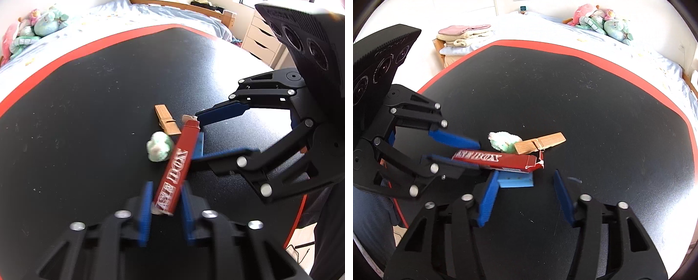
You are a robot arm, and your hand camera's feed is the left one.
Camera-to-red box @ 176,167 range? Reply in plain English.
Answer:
Close to 11.8 cm.
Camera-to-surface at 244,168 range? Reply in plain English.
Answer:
Close to 9.2 cm.
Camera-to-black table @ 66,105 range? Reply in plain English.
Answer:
Close to 16.6 cm.
